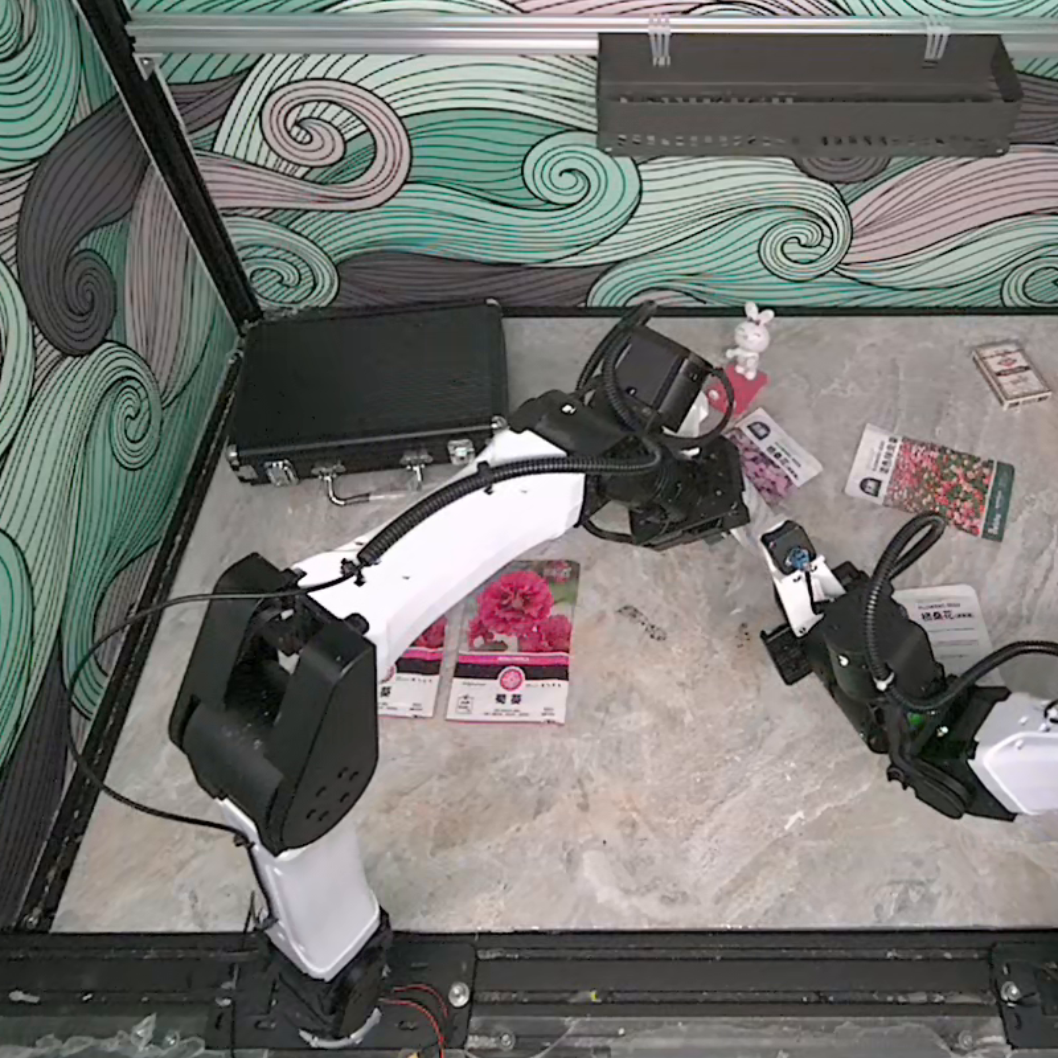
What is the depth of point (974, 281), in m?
1.246
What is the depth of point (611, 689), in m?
0.919
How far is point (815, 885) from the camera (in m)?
0.806
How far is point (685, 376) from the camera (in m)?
0.693
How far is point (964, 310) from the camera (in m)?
1.265
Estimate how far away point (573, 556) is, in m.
1.006
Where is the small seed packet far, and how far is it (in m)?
(1013, 378), 1.145 m
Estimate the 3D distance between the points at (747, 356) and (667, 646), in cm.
35.6
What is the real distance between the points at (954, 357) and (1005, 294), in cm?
14.1
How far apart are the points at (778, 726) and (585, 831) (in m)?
0.197
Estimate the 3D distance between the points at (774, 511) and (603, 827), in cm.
36.5
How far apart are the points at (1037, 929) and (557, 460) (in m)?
0.568
